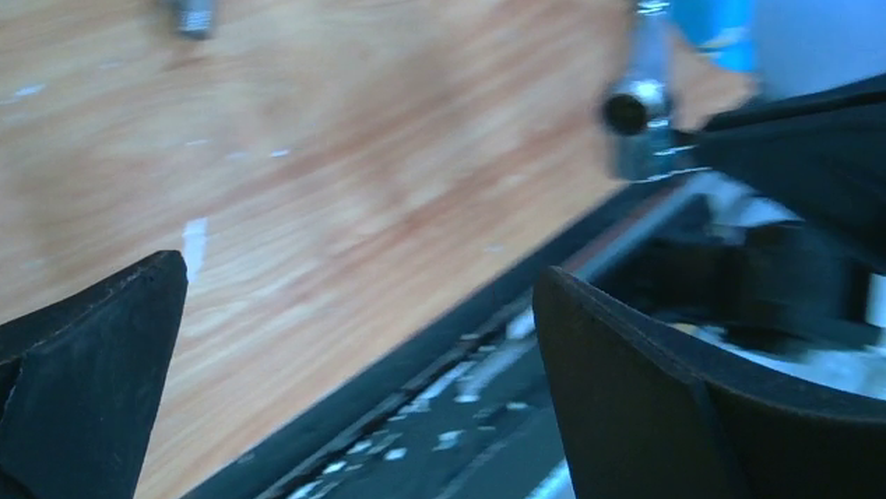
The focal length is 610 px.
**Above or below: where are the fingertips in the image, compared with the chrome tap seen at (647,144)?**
below

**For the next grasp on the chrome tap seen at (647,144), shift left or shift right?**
right

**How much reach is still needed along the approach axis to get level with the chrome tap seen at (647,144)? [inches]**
3.1 inches

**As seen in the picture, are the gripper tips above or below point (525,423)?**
above

